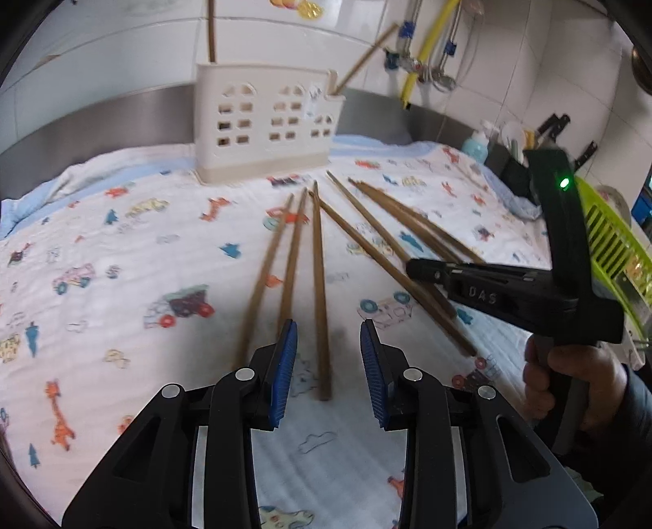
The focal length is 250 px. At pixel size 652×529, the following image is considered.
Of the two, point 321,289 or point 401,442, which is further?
point 321,289

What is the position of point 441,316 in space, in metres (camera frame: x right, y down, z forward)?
(0.094, 0.045, 0.191)

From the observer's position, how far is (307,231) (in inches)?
9.17

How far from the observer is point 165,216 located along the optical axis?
0.679 ft

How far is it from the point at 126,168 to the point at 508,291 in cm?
41.9

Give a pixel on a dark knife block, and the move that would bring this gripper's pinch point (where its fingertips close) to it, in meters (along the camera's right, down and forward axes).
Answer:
(513, 162), offset (0.457, -0.284, 0.329)

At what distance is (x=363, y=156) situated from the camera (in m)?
0.421

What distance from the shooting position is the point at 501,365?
164 millimetres

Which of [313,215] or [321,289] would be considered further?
[313,215]

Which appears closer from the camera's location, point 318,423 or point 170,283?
point 318,423

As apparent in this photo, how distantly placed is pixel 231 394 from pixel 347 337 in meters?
0.108

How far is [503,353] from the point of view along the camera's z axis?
174 mm

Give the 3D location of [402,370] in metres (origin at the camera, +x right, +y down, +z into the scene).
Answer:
(0.027, 0.039, 0.082)

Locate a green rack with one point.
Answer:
(611, 243)

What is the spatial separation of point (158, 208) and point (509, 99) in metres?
0.766

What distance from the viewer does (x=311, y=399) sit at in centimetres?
12.9

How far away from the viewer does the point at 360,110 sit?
43.6cm

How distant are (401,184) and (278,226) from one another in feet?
0.744

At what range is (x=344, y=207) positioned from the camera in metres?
0.277
